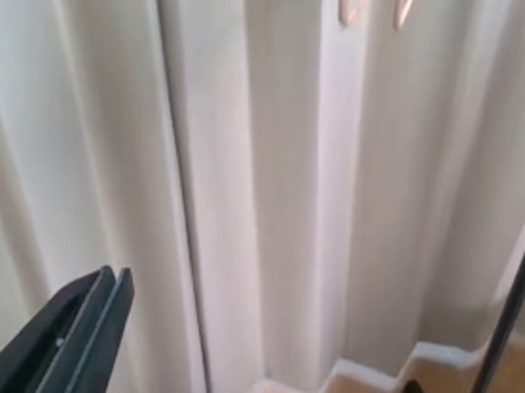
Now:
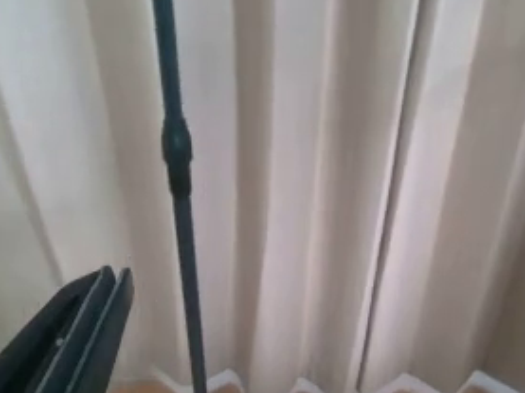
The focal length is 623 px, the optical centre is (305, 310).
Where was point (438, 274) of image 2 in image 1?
[269, 267]
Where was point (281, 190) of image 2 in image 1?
[45, 205]
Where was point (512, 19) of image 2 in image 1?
out of view
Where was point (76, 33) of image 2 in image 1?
out of view
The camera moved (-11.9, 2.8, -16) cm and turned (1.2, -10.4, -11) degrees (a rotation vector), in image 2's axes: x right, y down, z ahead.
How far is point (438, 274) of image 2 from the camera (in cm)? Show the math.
Match in image 1: (269, 267)
Lens distortion: small
Without the rotation = (269, 267) rotated by (-1.2, 10.4, 11) degrees = (390, 285)
Shift in x = 390 − 438 = -48 px
Pixels from centre = 390 − 305 = 85 px
Depth = (focal length × move right − pixels from centre × move ahead) / shift = (623 × (-11.9) − 85 × (-16)) / (-48) = (-7413.7 − (-1360)) / (-48) = -6053.7 / (-48) = 126.1 cm
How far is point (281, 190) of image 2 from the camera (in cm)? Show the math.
Match in image 1: (45, 205)
Lens distortion: small
Without the rotation = (45, 205) rotated by (-1.2, 10.4, 11) degrees = (191, 189)
Shift in x = 191 − 281 = -90 px
Pixels from centre = 191 − 305 = -114 px
Depth = (focal length × move right − pixels from centre × move ahead) / shift = (623 × (-11.9) − (-114) × (-16)) / (-90) = (-7413.7 − 1824) / (-90) = -9237.7 / (-90) = 102.6 cm
